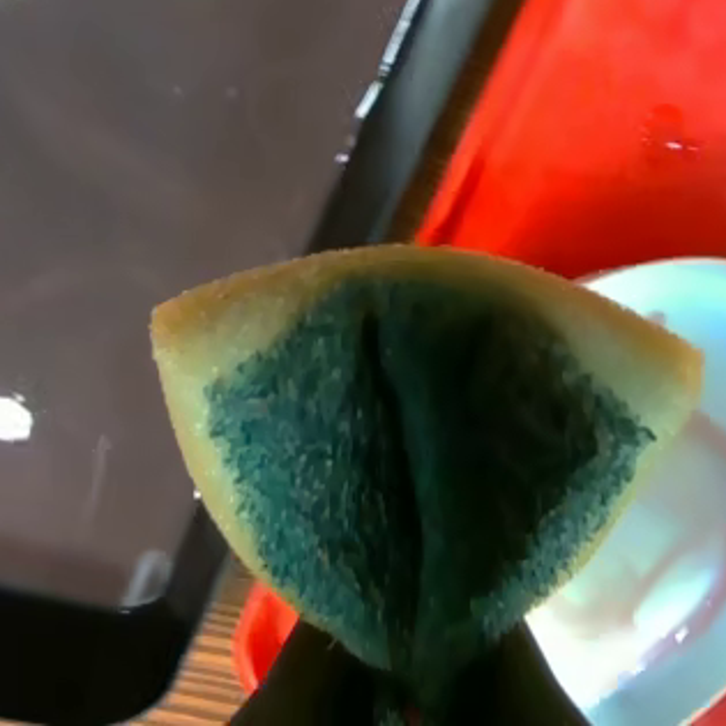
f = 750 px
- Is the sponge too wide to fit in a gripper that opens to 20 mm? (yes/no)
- yes
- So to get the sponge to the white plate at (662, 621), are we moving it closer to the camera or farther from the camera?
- farther
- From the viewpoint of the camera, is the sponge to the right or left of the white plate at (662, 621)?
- left
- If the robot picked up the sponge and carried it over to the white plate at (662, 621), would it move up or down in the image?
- down
